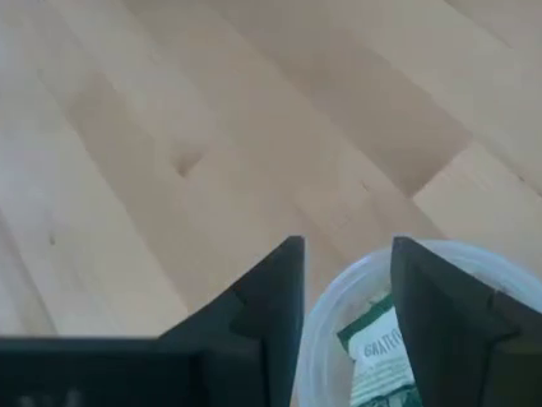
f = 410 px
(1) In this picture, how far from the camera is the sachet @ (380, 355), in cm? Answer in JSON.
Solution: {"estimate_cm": 16.2}
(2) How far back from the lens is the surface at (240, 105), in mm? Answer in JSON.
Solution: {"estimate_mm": 272}
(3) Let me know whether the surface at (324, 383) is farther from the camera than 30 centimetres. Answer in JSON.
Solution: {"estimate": false}
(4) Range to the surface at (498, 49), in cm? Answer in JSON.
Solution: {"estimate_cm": 20.5}
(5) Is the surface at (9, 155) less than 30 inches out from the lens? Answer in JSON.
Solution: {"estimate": true}
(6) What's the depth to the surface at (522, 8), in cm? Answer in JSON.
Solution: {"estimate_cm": 20.4}
